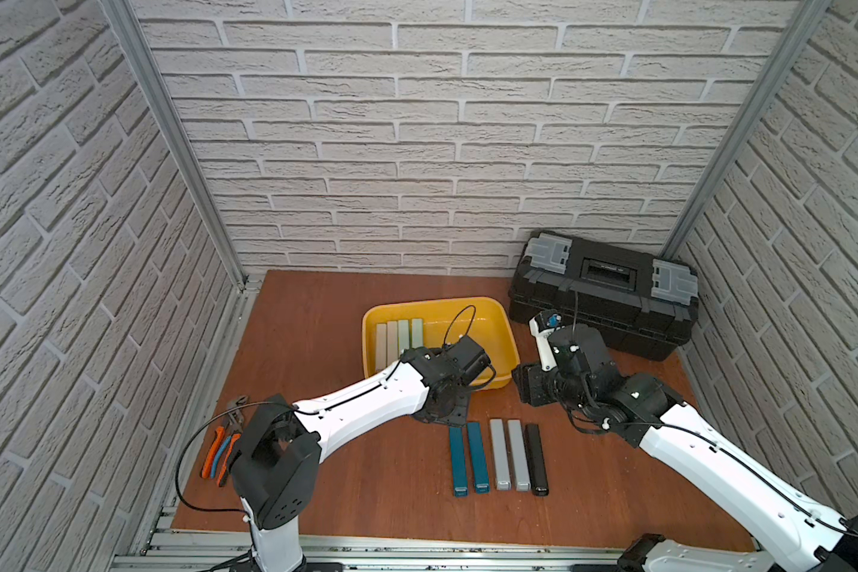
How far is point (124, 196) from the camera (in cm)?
78.5
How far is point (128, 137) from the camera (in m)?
0.800
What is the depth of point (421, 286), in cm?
122.3
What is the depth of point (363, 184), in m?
1.046
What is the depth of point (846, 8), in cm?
70.0
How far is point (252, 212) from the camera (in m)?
1.108
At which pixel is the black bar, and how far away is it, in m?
(539, 483), 0.858 m
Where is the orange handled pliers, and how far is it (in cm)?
(220, 432), 92.1 cm
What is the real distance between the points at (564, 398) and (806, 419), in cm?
49.0
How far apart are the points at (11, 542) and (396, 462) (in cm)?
59.0
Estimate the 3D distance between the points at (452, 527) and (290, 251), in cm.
81.7
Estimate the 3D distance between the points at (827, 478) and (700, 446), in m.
0.469
